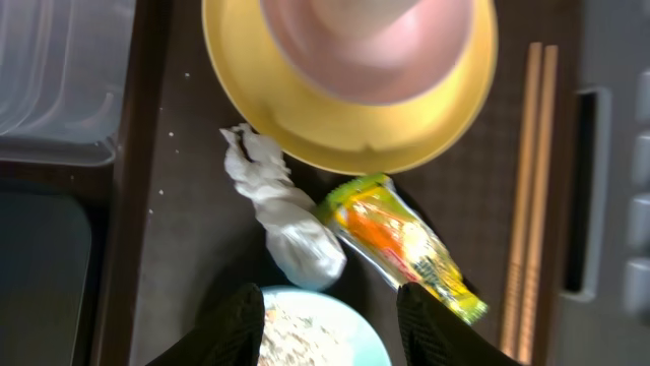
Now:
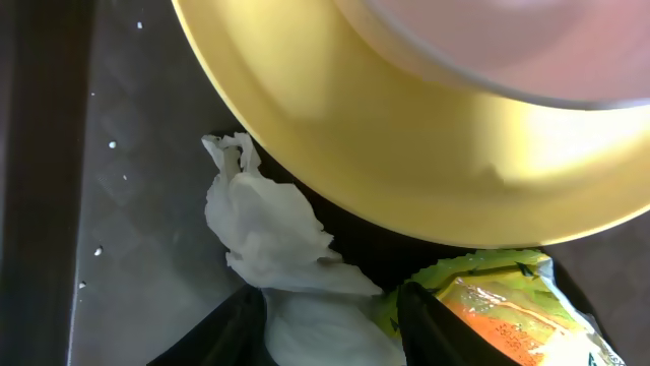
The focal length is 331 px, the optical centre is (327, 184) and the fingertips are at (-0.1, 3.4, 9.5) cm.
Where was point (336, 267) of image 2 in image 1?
[291, 187]
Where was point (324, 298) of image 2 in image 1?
[286, 200]
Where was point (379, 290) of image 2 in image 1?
[314, 202]
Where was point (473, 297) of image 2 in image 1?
[362, 208]
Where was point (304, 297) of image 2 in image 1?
[275, 196]
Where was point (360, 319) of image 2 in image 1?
[306, 213]
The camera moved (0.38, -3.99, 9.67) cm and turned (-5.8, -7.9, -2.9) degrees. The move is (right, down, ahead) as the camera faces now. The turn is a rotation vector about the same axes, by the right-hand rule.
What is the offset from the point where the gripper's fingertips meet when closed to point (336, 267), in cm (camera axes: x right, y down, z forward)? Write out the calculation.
In image 1: (291, 187)
Lens distortion: small
Corrected for the turn = (291, 187) rotated by (5.8, 7.9, 2.9) degrees = (337, 153)
Shift in y = 153 − 267 = -114 px
Pixels from centre = 153 − 184 = -31 px
Depth = (focal length × move down − pixels from centre × move ahead) / shift = (331 × (-3.99) − (-31) × 9.67) / (-114) = (-1320.69 − (-299.77)) / (-114) = -1020.92 / (-114) = 9.0 cm
Right of the camera = (x − centre x) × depth / focal length = (336 − 327) × 9.0 / 331 = 0.2 cm
Down from the camera = (y − centre y) × depth / focal length = (267 − 184) × 9.0 / 331 = 2.3 cm
Offset = (right, down, depth) − fingertips = (0.2, 2.3, 9.0) − (-0.1, 3.4, 9.5) = (0.3, -1.1, -0.5) cm
If I closed now, would that point be between the fingertips? maybe
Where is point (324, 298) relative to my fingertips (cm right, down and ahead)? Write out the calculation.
In image 1: (286, 200)
Lens distortion: small
Corrected for the turn = (286, 200) rotated by (5.8, 7.9, 2.9) degrees = (332, 166)
Shift in y = 166 − 298 = -132 px
Pixels from centre = 166 − 184 = -18 px
Depth = (focal length × move down − pixels from centre × move ahead) / shift = (331 × (-3.99) − (-18) × 9.67) / (-132) = (-1320.69 − (-174.06)) / (-132) = -1146.63 / (-132) = 8.7 cm
Right of the camera = (x − centre x) × depth / focal length = (324 − 327) × 8.7 / 331 = -0.1 cm
Down from the camera = (y − centre y) × depth / focal length = (298 − 184) × 8.7 / 331 = 3.0 cm
Offset = (right, down, depth) − fingertips = (-0.1, 3.0, 8.7) − (-0.1, 3.4, 9.5) = (0.0, -0.4, -0.8) cm
If I closed now, would that point be between the fingertips? yes
